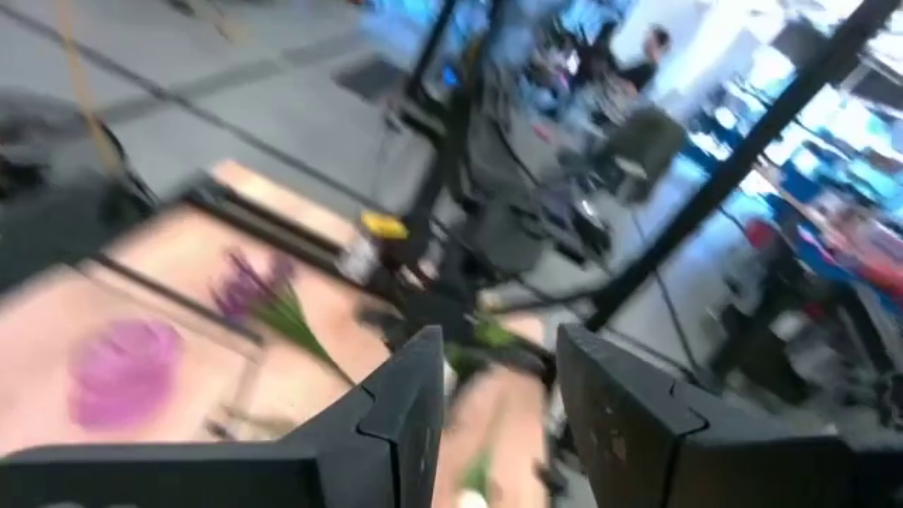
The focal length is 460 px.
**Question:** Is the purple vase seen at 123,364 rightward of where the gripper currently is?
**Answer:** No.

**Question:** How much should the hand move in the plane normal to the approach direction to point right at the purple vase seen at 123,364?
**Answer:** 9.9 inches left, 5.1 inches down.

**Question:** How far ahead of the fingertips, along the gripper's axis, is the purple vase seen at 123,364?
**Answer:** 7.3 inches.

